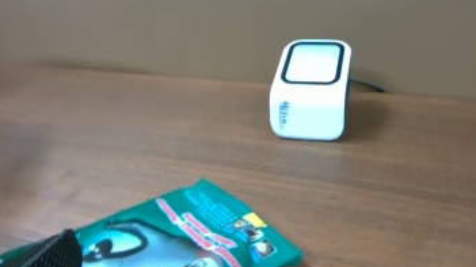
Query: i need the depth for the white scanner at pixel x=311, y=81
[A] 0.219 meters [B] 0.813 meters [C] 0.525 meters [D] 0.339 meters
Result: C
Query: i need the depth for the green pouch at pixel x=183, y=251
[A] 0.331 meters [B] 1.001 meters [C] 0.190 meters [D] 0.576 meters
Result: A
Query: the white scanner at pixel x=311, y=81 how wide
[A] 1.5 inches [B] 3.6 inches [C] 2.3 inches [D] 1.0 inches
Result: B
